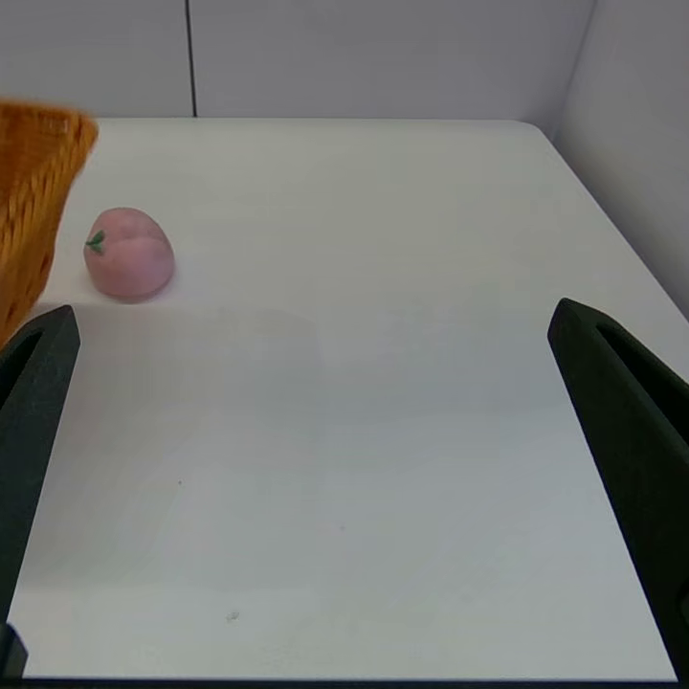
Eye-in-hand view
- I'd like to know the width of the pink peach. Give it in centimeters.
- The pink peach: about 6.0 cm.
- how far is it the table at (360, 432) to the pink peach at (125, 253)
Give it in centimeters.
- I'd say 19.1 cm.
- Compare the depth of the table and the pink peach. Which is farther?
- It would be the pink peach.
